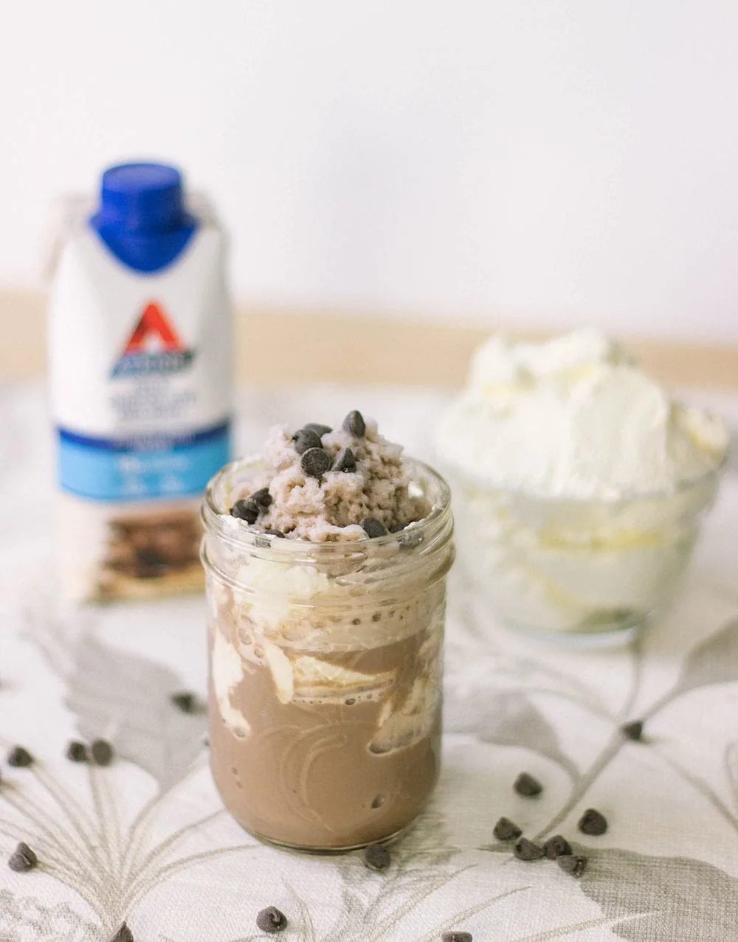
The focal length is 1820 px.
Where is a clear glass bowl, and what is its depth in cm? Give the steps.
Location: (577, 554)
Opposite edges: (460, 558), (692, 550)
Size in the image = sqrt((692 - 460)^2 + (558 - 550)^2) = 232 px
Real size: about 8.3 cm
Depth = focal length * real size / size in the image = 1820 * 8.3 / 232 = 65.1 cm
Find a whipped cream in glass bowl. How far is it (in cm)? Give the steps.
Location: (574, 482)
Opposite edges: (537, 344), (616, 638)
Size in the image = sqrt((616 - 537)^2 + (638 - 344)^2) = 304 px
Real size: about 10.9 cm
Depth = focal length * real size / size in the image = 1820 * 10.9 / 304 = 65.3 cm
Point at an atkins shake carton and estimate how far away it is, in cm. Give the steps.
Location: (136, 383)
Opposite edges: (128, 597), (147, 164)
Size in the image = sqrt((147 - 128)^2 + (597 - 164)^2) = 433 px
Real size: about 16.3 cm
Depth = focal length * real size / size in the image = 1820 * 16.3 / 433 = 68.5 cm
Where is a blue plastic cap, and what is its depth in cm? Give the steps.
Location: (143, 216)
Opposite edges: (129, 164), (159, 271)
Size in the image = sqrt((159 - 129)^2 + (271 - 164)^2) = 111 px
Real size: about 4.0 cm
Depth = focal length * real size / size in the image = 1820 * 4.0 / 111 = 65.6 cm
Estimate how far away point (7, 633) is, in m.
0.67
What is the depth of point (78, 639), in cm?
67.2
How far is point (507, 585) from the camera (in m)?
0.67
